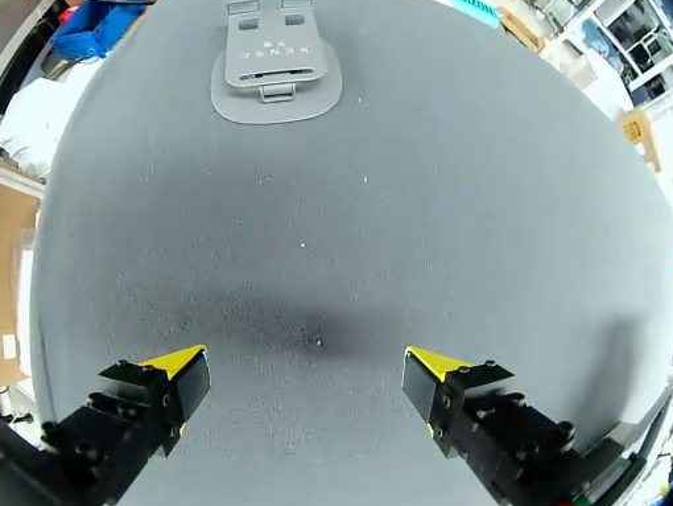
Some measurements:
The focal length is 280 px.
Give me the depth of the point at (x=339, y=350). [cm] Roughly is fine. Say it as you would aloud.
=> Fourteen centimetres.
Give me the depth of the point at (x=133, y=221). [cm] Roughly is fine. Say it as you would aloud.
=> Thirteen centimetres.
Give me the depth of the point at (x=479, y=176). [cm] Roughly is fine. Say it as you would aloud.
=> Sixteen centimetres.
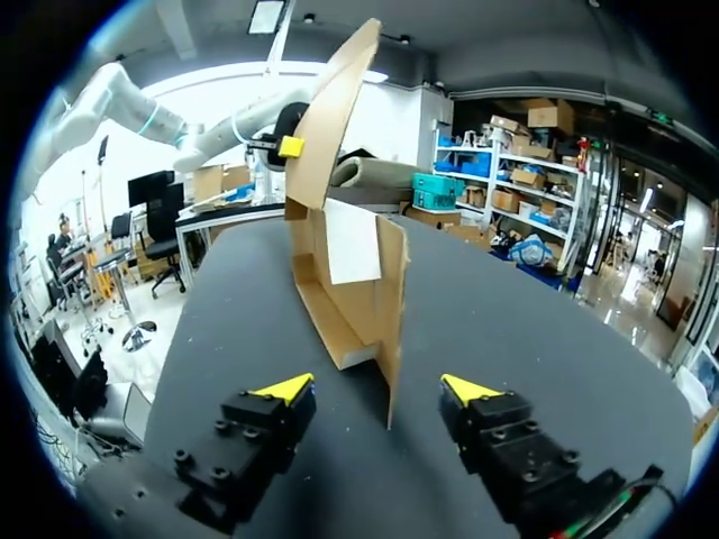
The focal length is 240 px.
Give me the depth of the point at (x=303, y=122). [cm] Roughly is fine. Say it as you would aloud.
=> Twenty-five centimetres.
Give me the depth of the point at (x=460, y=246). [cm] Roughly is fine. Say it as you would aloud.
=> Sixty-two centimetres.
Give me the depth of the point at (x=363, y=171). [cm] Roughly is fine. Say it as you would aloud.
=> One hundred eighty-four centimetres.
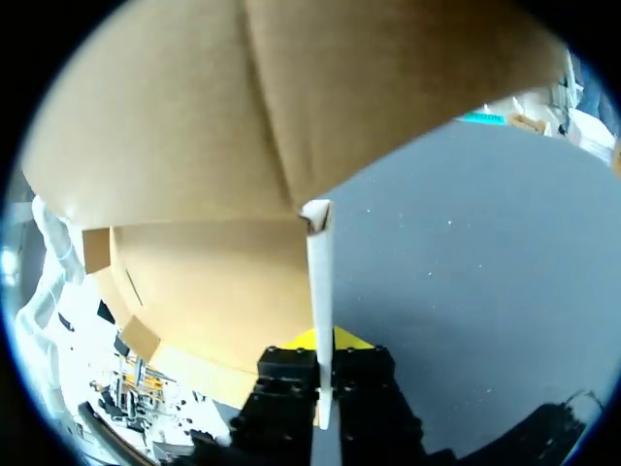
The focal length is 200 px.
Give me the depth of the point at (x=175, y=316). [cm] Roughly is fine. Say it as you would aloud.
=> Fourteen centimetres.
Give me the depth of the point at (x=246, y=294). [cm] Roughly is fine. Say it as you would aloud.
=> Eleven centimetres.
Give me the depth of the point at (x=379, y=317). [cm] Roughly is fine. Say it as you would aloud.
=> Nineteen centimetres.
